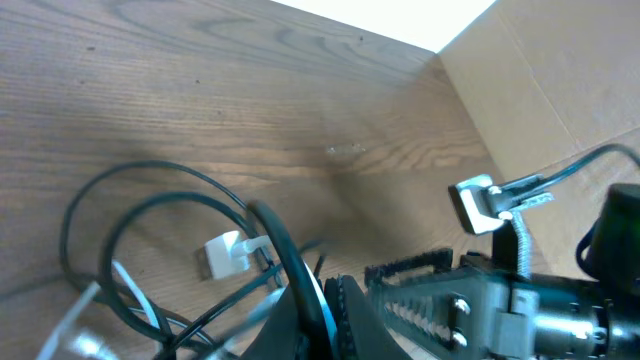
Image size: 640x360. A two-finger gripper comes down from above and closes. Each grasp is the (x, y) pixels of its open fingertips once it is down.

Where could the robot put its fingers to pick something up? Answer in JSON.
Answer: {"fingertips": [[213, 290], [233, 321]]}

